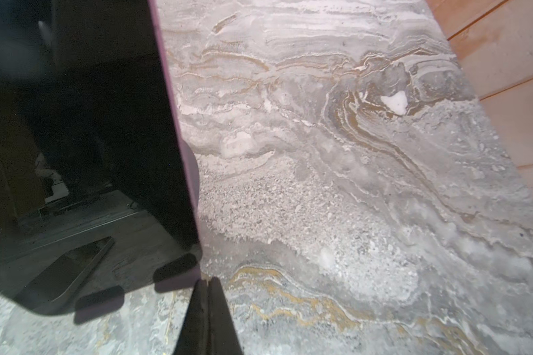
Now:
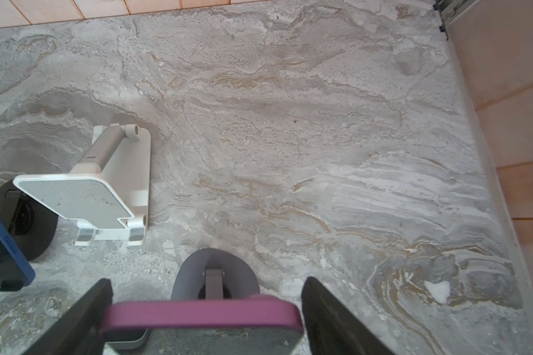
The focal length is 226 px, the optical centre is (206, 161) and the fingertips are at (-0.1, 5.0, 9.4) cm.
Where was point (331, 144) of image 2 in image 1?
out of view
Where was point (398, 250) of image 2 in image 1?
[347, 71]
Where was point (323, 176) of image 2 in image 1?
[247, 10]
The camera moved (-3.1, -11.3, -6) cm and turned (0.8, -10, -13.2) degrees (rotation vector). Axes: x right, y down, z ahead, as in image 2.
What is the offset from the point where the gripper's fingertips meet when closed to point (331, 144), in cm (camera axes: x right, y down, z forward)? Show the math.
In image 1: out of view, so can't triangulate
Depth by eye ≈ 24.0 cm
Right of the camera ≈ 13.4 cm
Down from the camera ≈ -1.7 cm
From the fingertips = (right, down, depth) - fingertips = (13.4, -1.7, 24.0) - (-0.1, 5.0, 9.4) = (13.5, -6.7, 14.6) cm
Between the fingers? no
